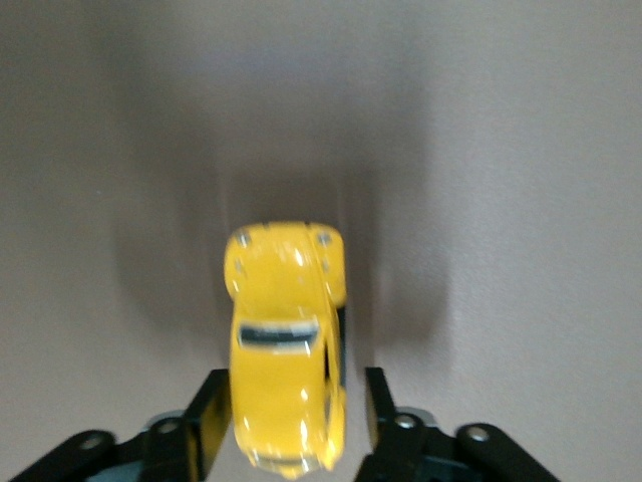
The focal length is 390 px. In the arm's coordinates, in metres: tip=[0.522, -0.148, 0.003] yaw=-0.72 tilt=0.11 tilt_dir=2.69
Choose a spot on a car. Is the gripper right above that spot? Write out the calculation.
Car: pixel (286, 351)
Where the gripper would land: (297, 384)
Gap right in the picture ≈ 0.003 m
Gap up in the picture ≈ 0.029 m
Picture right, in the arm's axes = (cos(yaw), sin(yaw)) = (cos(-0.72), sin(-0.72)) = (0.752, -0.659)
Picture up, in the arm's axes = (-sin(yaw), cos(yaw)) = (0.659, 0.752)
Move = gap right × picture right + gap up × picture up = 0.003 × (0.752, -0.659) + 0.029 × (0.659, 0.752) = (0.021, 0.020) m
New position = tip + move = (0.522, -0.148) + (0.021, 0.020) = (0.543, -0.128) m
Length of the move = √(0.021² + 0.020²) = 0.029 m
Lined up (within 0.02 m)? 0.029 ≥ 0.02, so no
